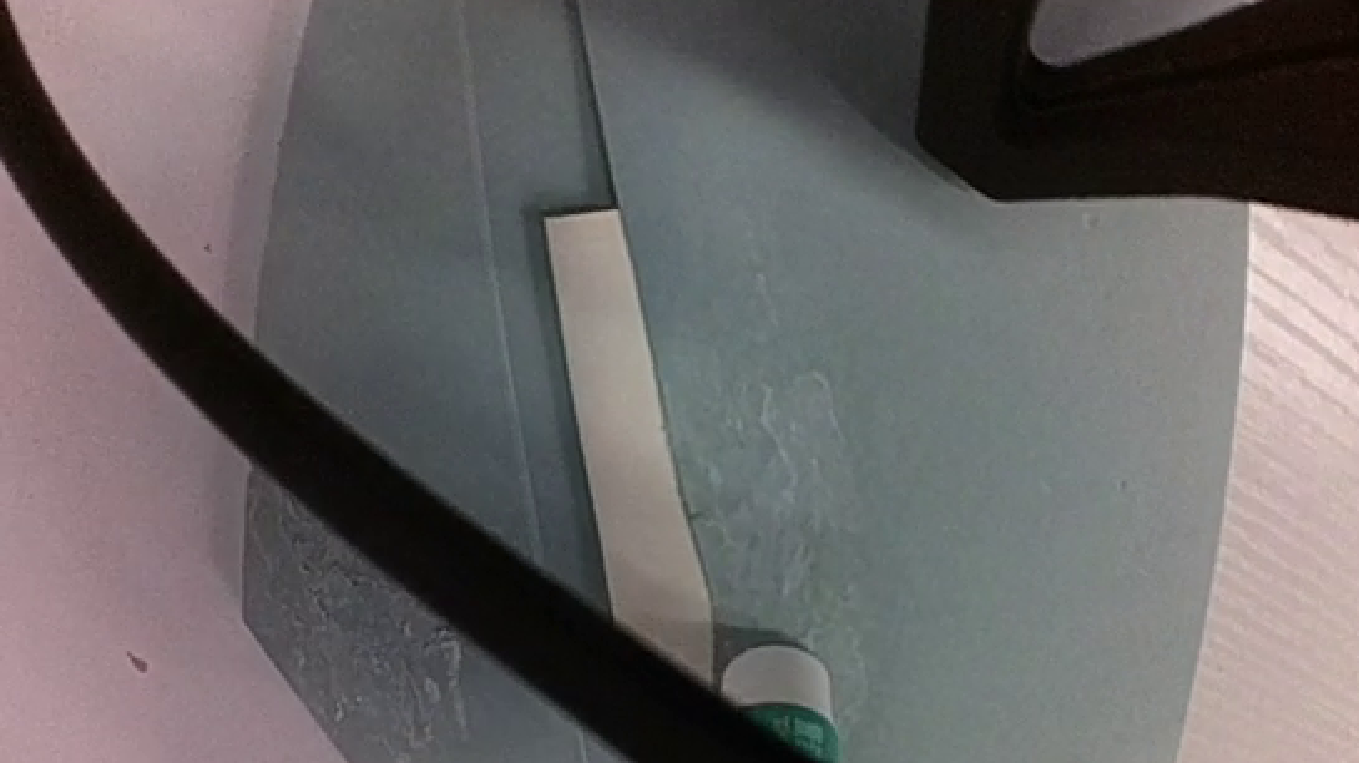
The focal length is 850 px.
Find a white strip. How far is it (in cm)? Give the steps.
Position in the image: (652, 554)
Edge pixels: (583, 458), (667, 442)
Span in the image = sqrt((667 - 583)**2 + (458 - 442)**2) = 86 px
Real span ~ 1.3 cm
Distance from the camera = focal length * real span / span in the image = 850 * 1.3 / 86 = 12.8 cm
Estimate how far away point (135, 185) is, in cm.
11.6
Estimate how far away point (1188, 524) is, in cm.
12.4
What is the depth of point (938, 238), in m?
0.110
